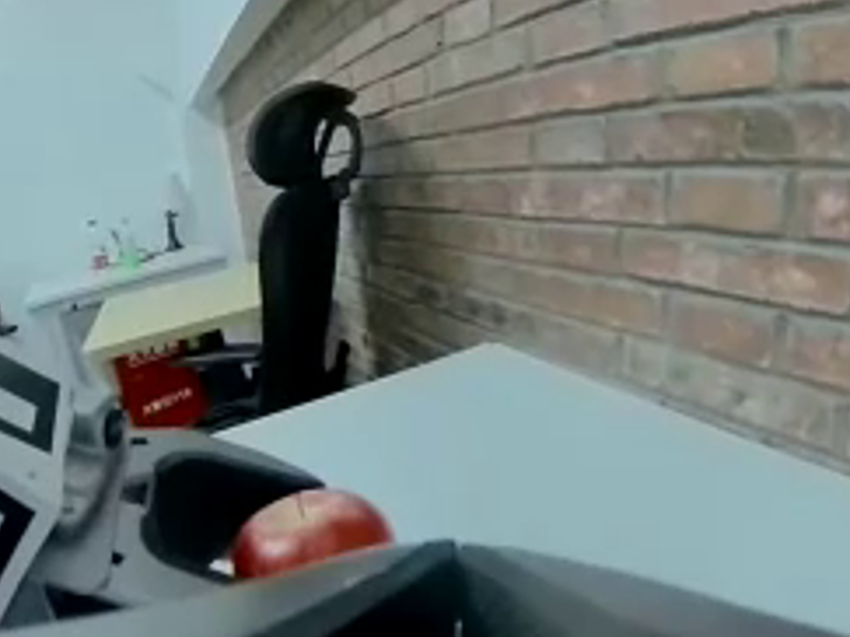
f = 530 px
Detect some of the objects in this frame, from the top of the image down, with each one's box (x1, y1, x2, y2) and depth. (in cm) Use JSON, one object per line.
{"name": "black office chair", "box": [178, 84, 364, 430], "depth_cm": 78.6}
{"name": "yellow wooden desk", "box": [84, 262, 259, 360], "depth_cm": 126.1}
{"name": "red box", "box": [112, 340, 206, 430], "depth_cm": 191.4}

